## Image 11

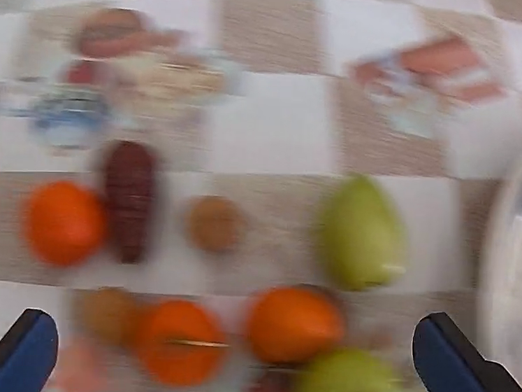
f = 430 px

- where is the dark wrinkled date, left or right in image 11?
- Left
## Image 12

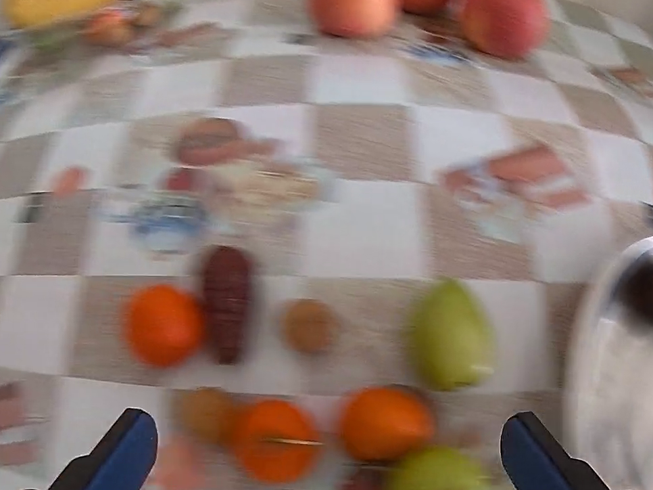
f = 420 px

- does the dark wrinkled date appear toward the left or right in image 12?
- Left
